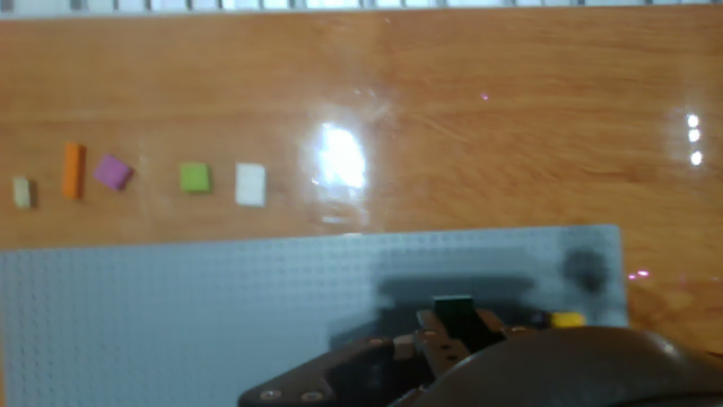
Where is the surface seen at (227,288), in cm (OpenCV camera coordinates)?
(-8.7, 5.1, 31.4)

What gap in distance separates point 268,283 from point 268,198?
52mm

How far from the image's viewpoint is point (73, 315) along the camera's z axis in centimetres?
31.2

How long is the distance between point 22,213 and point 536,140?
32.2 centimetres

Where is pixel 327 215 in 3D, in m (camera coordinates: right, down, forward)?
(-0.026, 0.006, 0.318)

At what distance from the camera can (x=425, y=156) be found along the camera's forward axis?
32.1 centimetres

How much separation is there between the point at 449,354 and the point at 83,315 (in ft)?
0.901

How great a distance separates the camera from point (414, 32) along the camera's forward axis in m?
0.324

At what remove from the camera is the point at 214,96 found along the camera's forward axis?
320mm

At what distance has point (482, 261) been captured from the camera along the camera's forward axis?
1.044 feet

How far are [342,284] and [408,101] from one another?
0.122 meters

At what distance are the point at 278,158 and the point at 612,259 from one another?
218 mm

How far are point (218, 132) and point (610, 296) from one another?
0.265 metres

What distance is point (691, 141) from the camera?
1.069 ft

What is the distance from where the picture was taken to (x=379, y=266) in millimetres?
317

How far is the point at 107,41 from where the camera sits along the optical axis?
0.320 metres

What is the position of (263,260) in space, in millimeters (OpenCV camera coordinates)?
(-65, 34, 315)

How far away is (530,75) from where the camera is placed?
32.5cm
